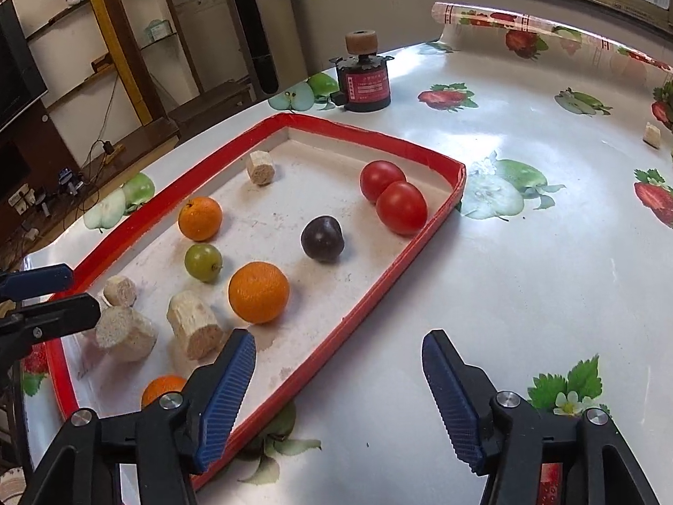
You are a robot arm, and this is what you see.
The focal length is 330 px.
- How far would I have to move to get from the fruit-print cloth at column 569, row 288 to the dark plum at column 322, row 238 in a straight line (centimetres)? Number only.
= 15.7
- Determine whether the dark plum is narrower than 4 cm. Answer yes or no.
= Yes
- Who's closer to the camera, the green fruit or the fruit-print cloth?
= fruit-print cloth
